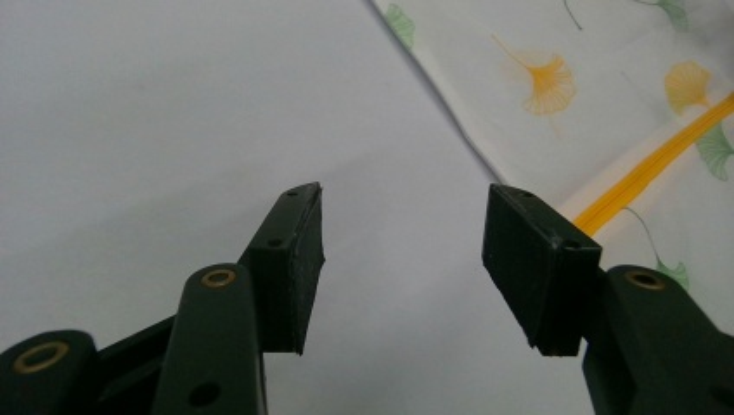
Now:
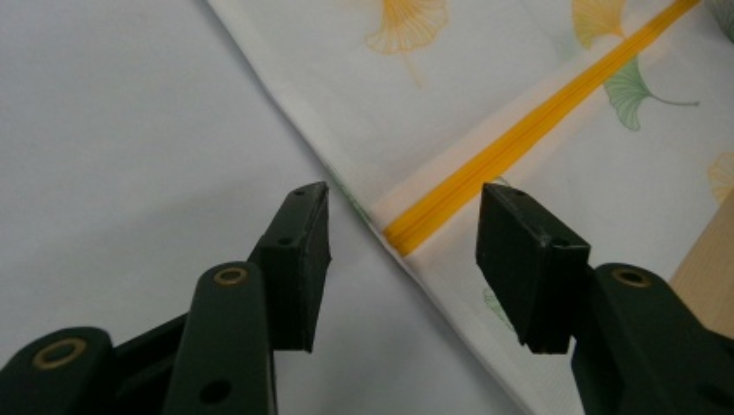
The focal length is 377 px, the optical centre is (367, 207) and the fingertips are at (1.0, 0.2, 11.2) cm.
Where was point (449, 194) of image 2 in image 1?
[589, 220]
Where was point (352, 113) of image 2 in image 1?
[518, 155]
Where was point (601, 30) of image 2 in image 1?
[689, 101]
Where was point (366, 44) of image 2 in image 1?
[523, 107]
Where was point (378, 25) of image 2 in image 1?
[530, 94]
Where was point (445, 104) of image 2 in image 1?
[578, 152]
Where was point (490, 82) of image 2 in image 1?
[609, 137]
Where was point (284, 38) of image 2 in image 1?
[474, 101]
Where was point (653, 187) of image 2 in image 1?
out of view
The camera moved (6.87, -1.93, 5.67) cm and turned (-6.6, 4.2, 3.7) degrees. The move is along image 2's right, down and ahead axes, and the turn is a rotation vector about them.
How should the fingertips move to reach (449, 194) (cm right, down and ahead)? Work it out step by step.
Same point in image 1: (589, 220)
Lens distortion: small
Corrected for the turn = (589, 220) rotated by (6.6, -4.2, -3.7) degrees = (553, 164)
Parallax in x = 553 - 449 = 104 px
Pixels from centre = 553 - 367 = 186 px
Depth = (focal length * move right - pixels from centre * move ahead) / parallax = (377 * 6.87 - 186 * 5.67) / 104 = (2589.99 - 1054.62) / 104 = 1535.37 / 104 = 14.8 cm
Right of the camera = (x - centre x) * depth / focal length = (449 - 367) * 14.8 / 377 = 3.2 cm
Down from the camera = (y - centre y) * depth / focal length = (194 - 207) * 14.8 / 377 = -0.5 cm
Offset = (right, down, depth) - fingertips = (3.2, -0.5, 14.8) - (1.0, 0.2, 11.2) = (2.2, -0.7, 3.6) cm
Would closing now pinch that exact spot? no
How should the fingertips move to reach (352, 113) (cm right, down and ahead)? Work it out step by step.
Same point in image 1: (518, 155)
Lens distortion: small
Corrected for the turn = (518, 155) rotated by (6.6, -4.2, -3.7) degrees = (485, 103)
Parallax in x = 485 - 352 = 133 px
Pixels from centre = 485 - 367 = 118 px
Depth = (focal length * move right - pixels from centre * move ahead) / parallax = (377 * 6.87 - 118 * 5.67) / 133 = (2589.99 - 669.06) / 133 = 1920.93 / 133 = 14.4 cm
Right of the camera = (x - centre x) * depth / focal length = (352 - 367) * 14.4 / 377 = -0.6 cm
Down from the camera = (y - centre y) * depth / focal length = (113 - 207) * 14.4 / 377 = -3.6 cm
Offset = (right, down, depth) - fingertips = (-0.6, -3.6, 14.4) - (1.0, 0.2, 11.2) = (-1.6, -3.8, 3.2) cm
Would closing now pinch that exact spot? no
